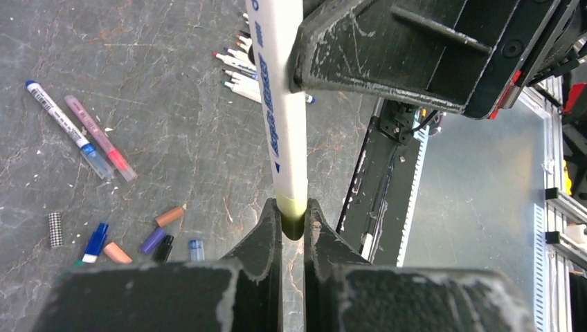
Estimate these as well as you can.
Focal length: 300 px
Relative to the point at x=472, y=14, the point at x=214, y=90 is further back by 321 millimeters.
The estimated depth of the point at x=404, y=189 from the camera is 528 millimeters.
The distance from the camera to the point at x=354, y=191 is 482 millimeters.
The distance between the lens and the point at x=320, y=169 is 468 millimeters.
Between the point at x=142, y=139 and the point at x=399, y=136, the one that comes first in depth is the point at x=142, y=139.
The distance separating the point at x=142, y=139 and the point at x=404, y=189 is roughly 420 millimeters.
